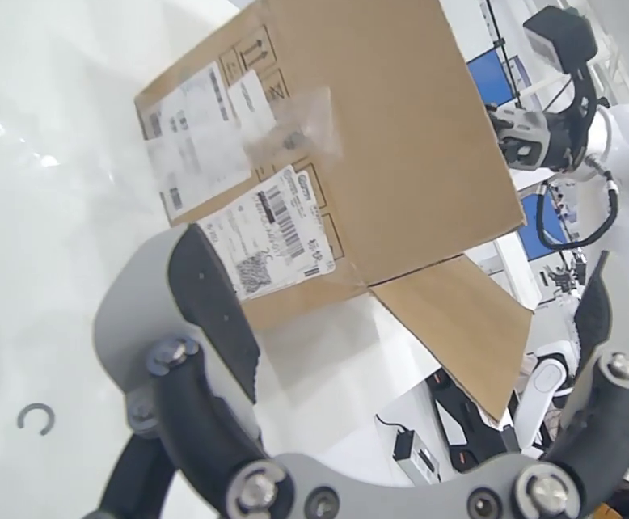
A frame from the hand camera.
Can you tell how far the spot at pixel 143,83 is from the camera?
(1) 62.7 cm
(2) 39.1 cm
2
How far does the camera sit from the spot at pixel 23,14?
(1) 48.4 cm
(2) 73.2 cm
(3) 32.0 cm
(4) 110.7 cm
3
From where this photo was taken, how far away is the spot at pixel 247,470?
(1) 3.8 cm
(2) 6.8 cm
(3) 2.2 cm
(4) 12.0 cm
2
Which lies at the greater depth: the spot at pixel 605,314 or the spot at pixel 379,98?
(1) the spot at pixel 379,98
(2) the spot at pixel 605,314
1
